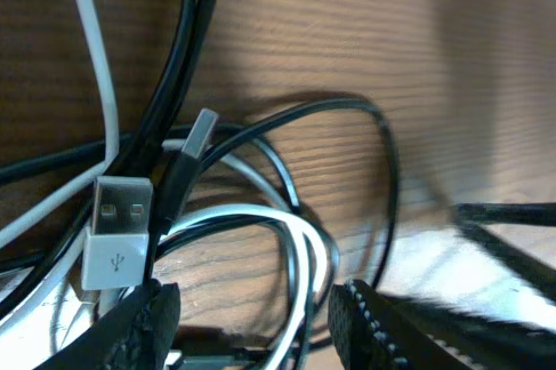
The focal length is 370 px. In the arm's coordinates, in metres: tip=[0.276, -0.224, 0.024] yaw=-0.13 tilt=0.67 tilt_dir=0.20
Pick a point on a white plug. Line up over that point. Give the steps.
White plug: pixel (117, 243)
Where the gripper would land: (188, 249)
Error right in the image ~ -0.026 m
Error up in the image ~ 0.015 m
Image right, in the arm's axes = (cos(yaw), sin(yaw)) = (cos(-0.13), sin(-0.13)) = (0.992, -0.130)
Image up, in the arm's axes = (-sin(yaw), cos(yaw)) = (0.130, 0.992)
Move = error right * image right + error up * image up = -0.026 * (0.992, -0.130) + 0.015 * (0.130, 0.992) = (-0.024, 0.018) m
New position = tip + move = (0.276, -0.224) + (-0.024, 0.018) = (0.252, -0.206) m
Length of the move = sqrt((-0.024)**2 + 0.018**2) = 0.030 m
Lined up already (within 0.02 m)? 0.030 >= 0.02, so no
